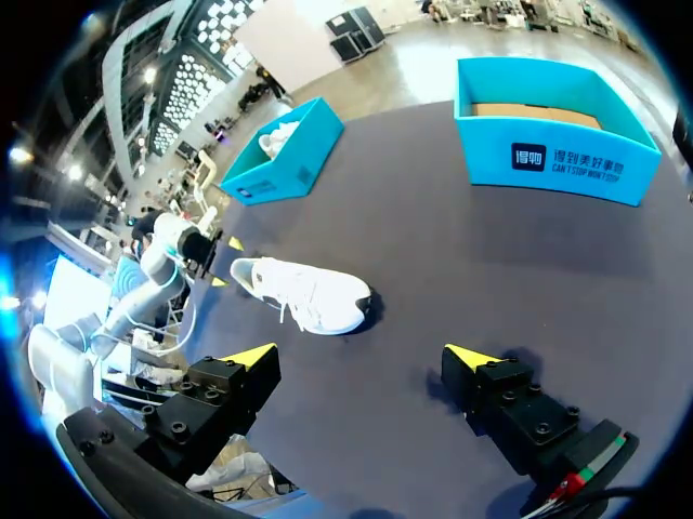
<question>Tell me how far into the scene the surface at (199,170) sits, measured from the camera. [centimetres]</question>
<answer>Roughly 233 cm.</answer>
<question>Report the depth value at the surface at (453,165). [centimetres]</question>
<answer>Roughly 39 cm.</answer>
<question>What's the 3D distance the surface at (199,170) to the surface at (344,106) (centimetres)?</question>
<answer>Roughly 219 cm.</answer>
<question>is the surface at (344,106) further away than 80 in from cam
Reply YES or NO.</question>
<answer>YES.</answer>
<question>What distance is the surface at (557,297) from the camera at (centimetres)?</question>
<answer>Roughly 22 cm.</answer>
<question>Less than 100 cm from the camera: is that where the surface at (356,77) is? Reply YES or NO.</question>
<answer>NO.</answer>
